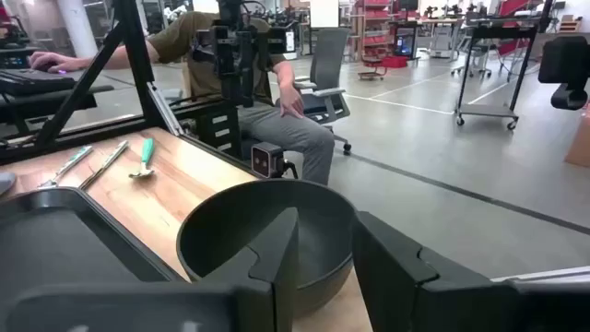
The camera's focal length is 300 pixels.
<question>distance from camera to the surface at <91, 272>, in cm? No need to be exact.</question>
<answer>approximately 30 cm</answer>
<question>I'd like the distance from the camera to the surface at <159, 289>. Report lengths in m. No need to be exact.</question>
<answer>approximately 0.03 m</answer>
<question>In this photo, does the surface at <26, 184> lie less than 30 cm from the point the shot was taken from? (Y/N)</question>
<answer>N</answer>
